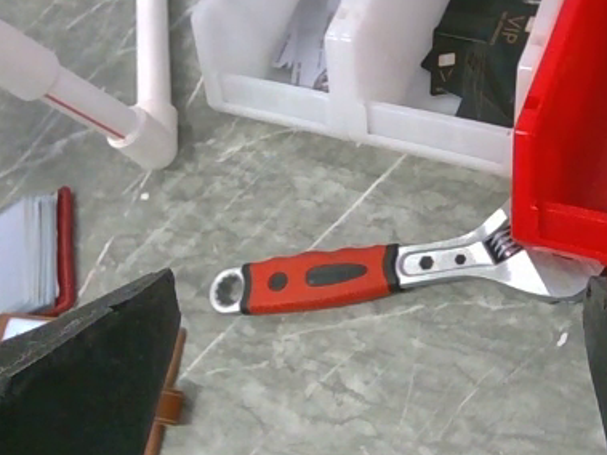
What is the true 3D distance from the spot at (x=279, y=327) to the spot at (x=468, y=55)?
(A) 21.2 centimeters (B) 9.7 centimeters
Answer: A
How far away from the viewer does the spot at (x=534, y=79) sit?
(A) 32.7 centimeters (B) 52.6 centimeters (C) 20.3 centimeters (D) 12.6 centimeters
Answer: A
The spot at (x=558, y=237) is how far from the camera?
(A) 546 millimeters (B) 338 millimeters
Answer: B
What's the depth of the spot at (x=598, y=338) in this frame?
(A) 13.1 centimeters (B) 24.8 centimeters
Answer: A
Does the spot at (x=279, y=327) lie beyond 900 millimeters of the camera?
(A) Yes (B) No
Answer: B
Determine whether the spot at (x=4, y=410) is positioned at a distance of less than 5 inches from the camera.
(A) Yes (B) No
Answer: A
